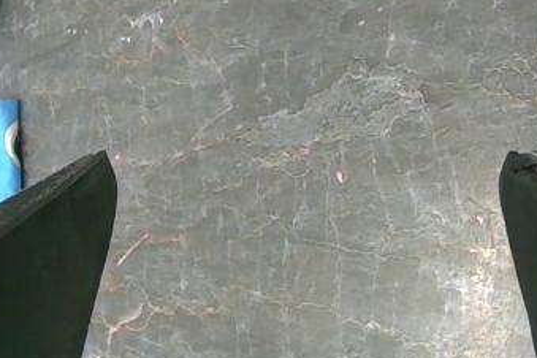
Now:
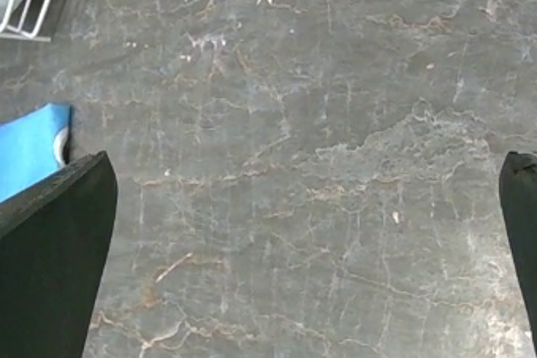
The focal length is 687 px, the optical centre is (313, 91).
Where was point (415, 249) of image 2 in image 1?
[361, 207]
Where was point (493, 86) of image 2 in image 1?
[423, 37]
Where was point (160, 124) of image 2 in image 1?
[107, 108]
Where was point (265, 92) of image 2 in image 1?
[205, 66]
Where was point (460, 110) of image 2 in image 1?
[393, 64]
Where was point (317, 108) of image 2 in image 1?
[256, 76]
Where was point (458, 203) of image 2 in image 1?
[398, 157]
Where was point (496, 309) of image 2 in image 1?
[442, 257]
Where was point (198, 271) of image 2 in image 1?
[156, 251]
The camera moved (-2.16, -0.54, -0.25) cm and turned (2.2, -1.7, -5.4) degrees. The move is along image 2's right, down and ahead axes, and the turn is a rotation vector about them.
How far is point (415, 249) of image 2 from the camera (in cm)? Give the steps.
Match in image 1: (361, 207)
Lens distortion: small
Corrected for the turn = (361, 207) rotated by (-2.2, 1.7, 5.4) degrees = (369, 240)
Shift in x = 369 - 415 = -46 px
Pixels from centre = 369 - 313 = 56 px
Depth = (focal length * move right - pixels from centre * move ahead) / shift = (687 * (-2.16) - 56 * (-0.25)) / (-46) = (-1483.92 - (-14)) / (-46) = -1469.92 / (-46) = 32.0 cm
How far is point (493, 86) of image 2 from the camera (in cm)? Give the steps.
Match in image 1: (423, 37)
Lens distortion: small
Corrected for the turn = (423, 37) rotated by (-2.2, 1.7, 5.4) degrees = (447, 75)
Shift in x = 447 - 493 = -46 px
Pixels from centre = 447 - 313 = 134 px
Depth = (focal length * move right - pixels from centre * move ahead) / shift = (687 * (-2.16) - 134 * (-0.25)) / (-46) = (-1483.92 - (-33.5)) / (-46) = -1450.42 / (-46) = 31.5 cm
